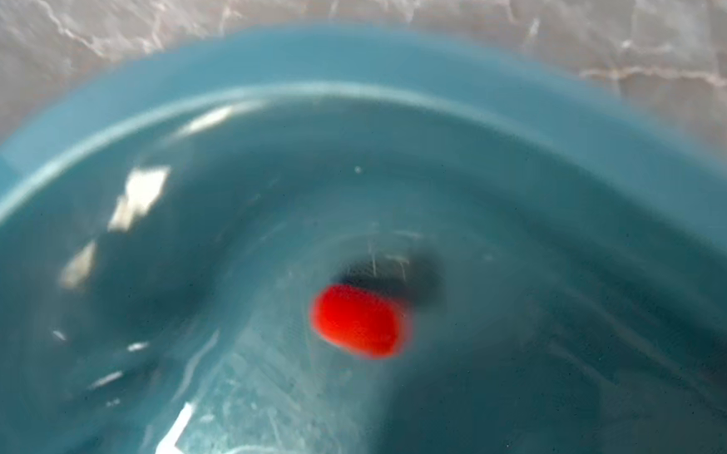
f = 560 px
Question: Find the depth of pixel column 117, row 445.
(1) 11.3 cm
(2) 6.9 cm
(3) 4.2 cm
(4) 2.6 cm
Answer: (1) 11.3 cm

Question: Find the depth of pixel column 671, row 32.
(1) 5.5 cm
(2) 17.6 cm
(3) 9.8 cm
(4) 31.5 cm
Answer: (3) 9.8 cm

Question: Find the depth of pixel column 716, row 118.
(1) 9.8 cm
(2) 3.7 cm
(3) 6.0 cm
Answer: (1) 9.8 cm

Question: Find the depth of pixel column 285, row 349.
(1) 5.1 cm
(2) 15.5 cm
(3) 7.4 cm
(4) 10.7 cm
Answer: (4) 10.7 cm

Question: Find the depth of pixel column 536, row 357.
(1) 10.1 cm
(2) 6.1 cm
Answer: (1) 10.1 cm

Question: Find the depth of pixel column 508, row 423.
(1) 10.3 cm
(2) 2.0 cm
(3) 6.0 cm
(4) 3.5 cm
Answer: (1) 10.3 cm

